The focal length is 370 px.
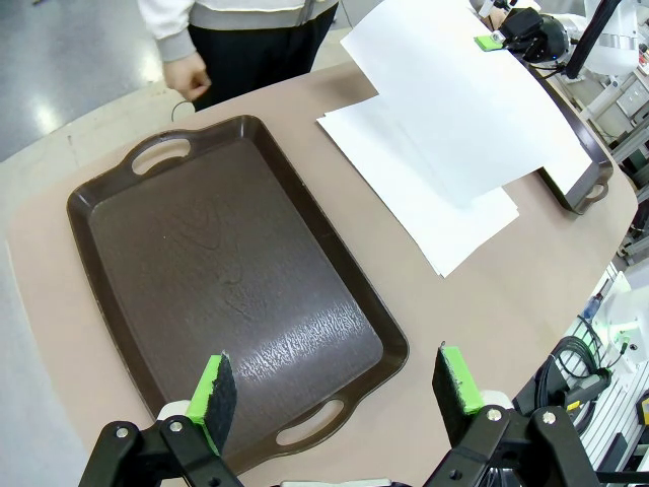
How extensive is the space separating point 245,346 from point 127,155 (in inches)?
11.18

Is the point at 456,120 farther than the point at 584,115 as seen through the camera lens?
No

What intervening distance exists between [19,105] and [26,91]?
0.316ft

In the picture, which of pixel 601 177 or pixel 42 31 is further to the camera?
pixel 42 31

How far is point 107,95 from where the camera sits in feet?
4.821

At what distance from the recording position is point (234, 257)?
42.8 centimetres

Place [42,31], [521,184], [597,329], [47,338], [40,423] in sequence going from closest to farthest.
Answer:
[47,338] < [521,184] < [597,329] < [40,423] < [42,31]

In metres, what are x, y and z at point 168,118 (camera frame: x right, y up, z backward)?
(-0.699, 0.586, -1.499)

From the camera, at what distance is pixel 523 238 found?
542 millimetres

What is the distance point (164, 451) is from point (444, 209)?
507mm

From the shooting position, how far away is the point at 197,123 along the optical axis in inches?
19.27

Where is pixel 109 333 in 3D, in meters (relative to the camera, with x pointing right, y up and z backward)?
(-0.230, -0.092, -0.342)

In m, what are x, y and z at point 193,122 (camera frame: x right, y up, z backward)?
(-0.187, 0.181, -0.489)

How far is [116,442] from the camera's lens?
0.079m

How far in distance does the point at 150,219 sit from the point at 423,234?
363 millimetres

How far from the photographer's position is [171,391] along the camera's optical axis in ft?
1.171

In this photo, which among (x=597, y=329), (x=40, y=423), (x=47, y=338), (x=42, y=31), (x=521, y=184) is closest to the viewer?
(x=47, y=338)

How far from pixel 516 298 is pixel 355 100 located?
0.403 m

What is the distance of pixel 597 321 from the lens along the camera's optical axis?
2.154 feet

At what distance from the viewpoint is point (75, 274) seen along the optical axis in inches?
15.04

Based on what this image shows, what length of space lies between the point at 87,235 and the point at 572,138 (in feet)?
2.089

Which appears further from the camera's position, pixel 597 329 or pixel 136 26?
pixel 136 26

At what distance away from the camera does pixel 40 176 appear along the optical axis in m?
1.260
